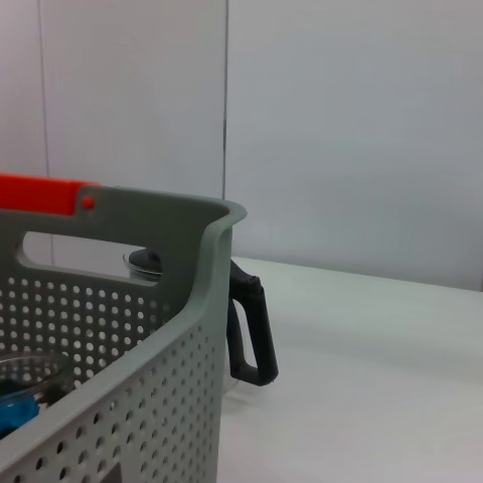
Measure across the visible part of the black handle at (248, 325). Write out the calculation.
Physical span ≈ 9.6 cm
Edge pixels: (243, 270), (255, 385)
Span in pixels = √((255 - 243)² + (385 - 270)²) = 116 px
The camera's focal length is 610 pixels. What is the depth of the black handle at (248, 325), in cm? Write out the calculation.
Depth = focal length · physical span / span in pixels = 610 · 9.6 / 116 = 50.5 cm
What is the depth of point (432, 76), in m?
0.801
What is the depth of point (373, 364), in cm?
60.6
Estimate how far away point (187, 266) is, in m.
0.391
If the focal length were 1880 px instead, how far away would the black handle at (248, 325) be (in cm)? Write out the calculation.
Depth = focal length · physical span / span in pixels = 1880 · 9.6 / 116 = 155.6 cm
